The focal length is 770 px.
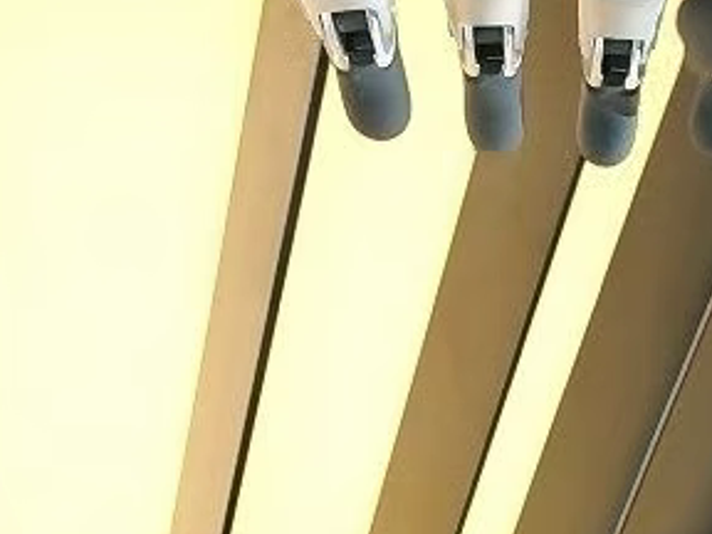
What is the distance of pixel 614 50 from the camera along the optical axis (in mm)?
163

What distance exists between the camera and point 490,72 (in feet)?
0.588

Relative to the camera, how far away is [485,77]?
0.181m

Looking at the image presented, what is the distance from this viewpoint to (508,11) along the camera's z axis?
164mm

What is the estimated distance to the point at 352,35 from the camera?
15.6 centimetres

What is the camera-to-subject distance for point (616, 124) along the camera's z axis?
0.585 ft

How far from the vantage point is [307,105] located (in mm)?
504
